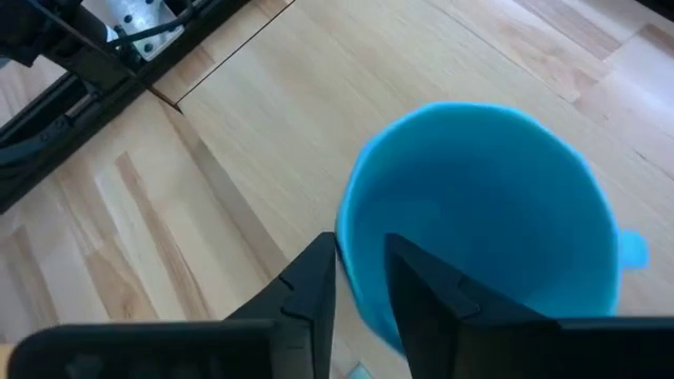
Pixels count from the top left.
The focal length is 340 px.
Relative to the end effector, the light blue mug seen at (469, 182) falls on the right.
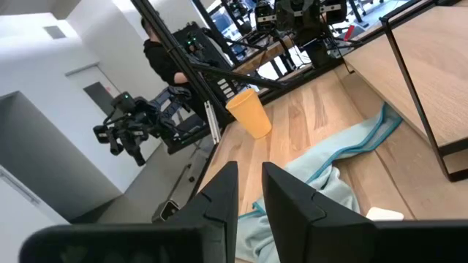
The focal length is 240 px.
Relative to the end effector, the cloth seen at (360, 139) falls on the right.
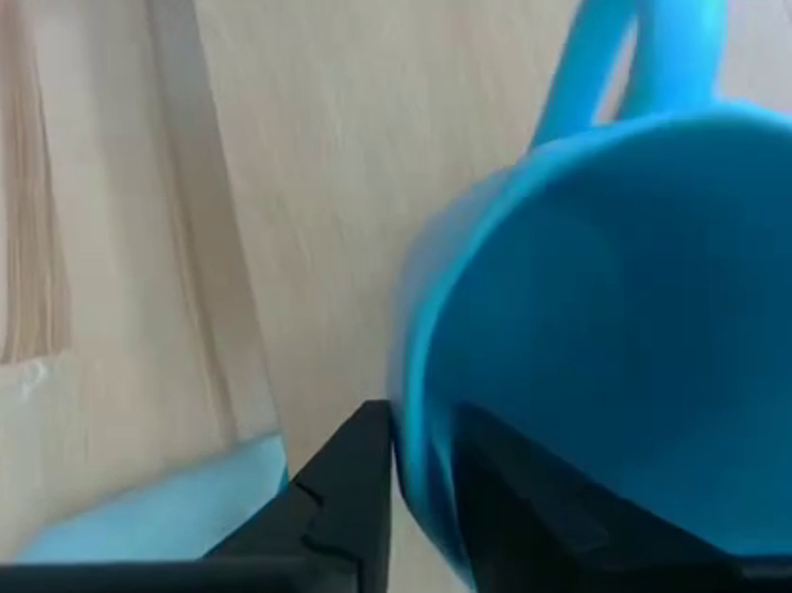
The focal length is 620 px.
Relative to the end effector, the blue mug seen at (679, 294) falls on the right.
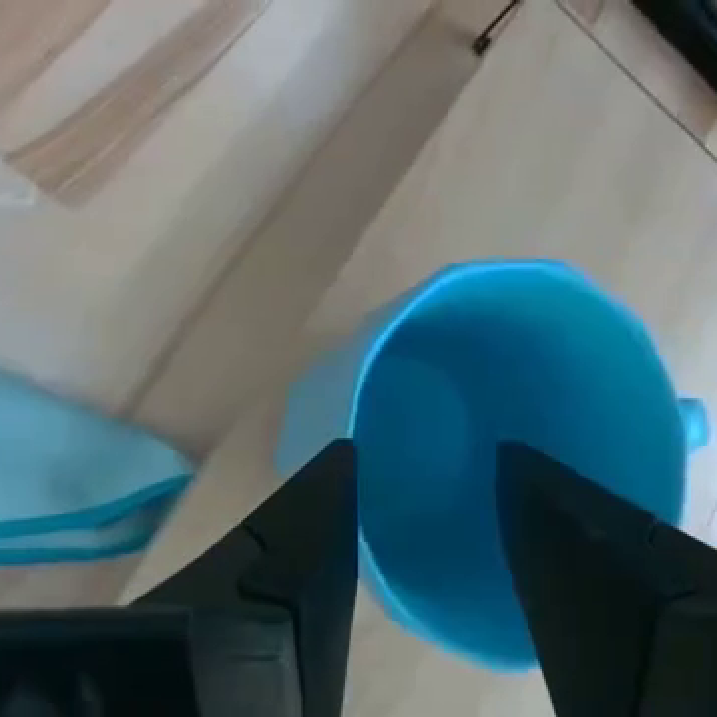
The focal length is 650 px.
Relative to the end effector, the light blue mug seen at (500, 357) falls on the right.
